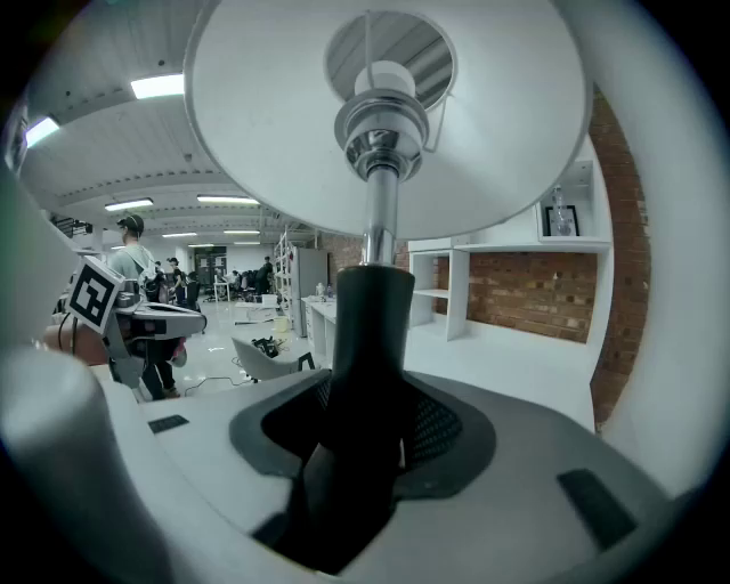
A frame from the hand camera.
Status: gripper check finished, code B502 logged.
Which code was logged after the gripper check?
The logged code was B502.

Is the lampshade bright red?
No, it's white.

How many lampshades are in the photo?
There is one lampshade.

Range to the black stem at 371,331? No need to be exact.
The camera sees the black stem at 371,331 at a depth of 8 cm.

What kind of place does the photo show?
It shows a large indoor workspace with people, desks and ceiling lights.

